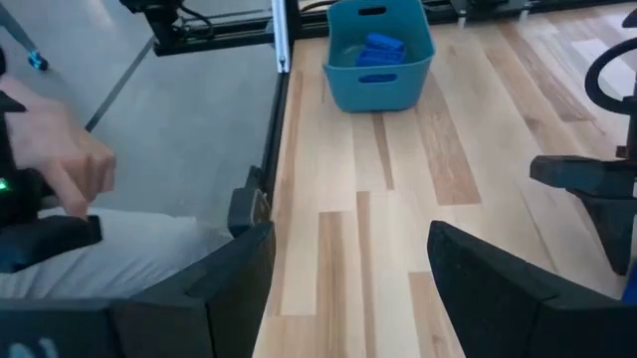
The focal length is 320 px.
Depth estimate for the point at (403, 227), please. In cm, please. A rough figure will do. Don't use digits. Thirty-three centimetres
Need depth of the point at (109, 55) from the camera. In cm, please. A rough figure will do. Don't use digits. Two hundred sixty centimetres
Say the depth of the point at (24, 20). In cm, please. A rough figure will do. Don't use digits. Three hundred thirty-two centimetres
